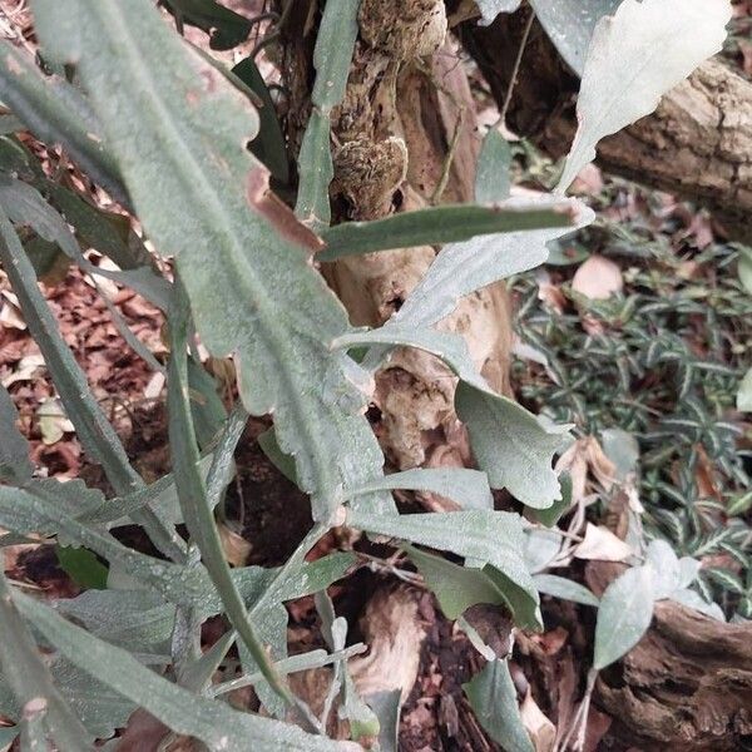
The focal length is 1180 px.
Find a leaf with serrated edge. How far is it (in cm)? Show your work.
Pixel: (169, 693)
Edge pixels: (14, 598), (355, 748)
Size in pixels = sqrt((355 - 14)^2 + (748 - 598)^2) = 373 px
True size: about 18.1 cm
Depth = focal length * true size / size in pixels = 1180 * 18.1 / 373 = 57.3 cm
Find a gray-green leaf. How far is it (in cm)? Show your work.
Pixel: (624, 614)
Edge pixels: (599, 669), (646, 564)
Size in pixels = sqrt((646 - 599)^2 + (669 - 564)^2) = 115 px
True size: about 8.8 cm
Depth = focal length * true size / size in pixels = 1180 * 8.8 / 115 = 90.3 cm
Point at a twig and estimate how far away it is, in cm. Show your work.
Pixel: (515, 70)
Edge pixels: (499, 127), (533, 10)
Size in pixels = sqrt((533 - 499)^2 + (127 - 10)^2) = 122 px
True size: about 9.1 cm
Depth = focal length * true size / size in pixels = 1180 * 9.1 / 122 = 88.0 cm
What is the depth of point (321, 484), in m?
0.59
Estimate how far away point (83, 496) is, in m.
0.67
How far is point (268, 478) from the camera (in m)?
0.96
